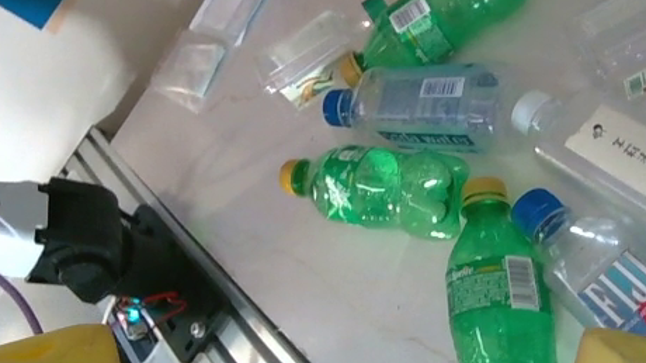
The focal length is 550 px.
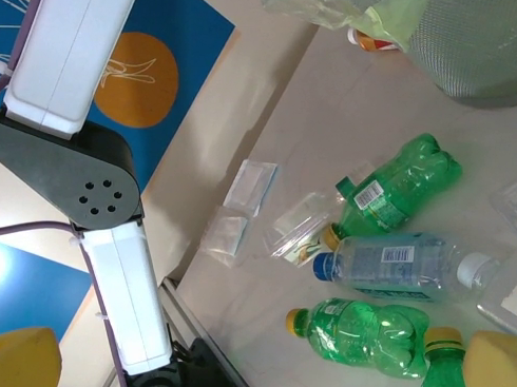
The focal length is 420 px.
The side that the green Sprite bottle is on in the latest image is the right.
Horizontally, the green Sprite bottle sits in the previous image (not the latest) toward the right.
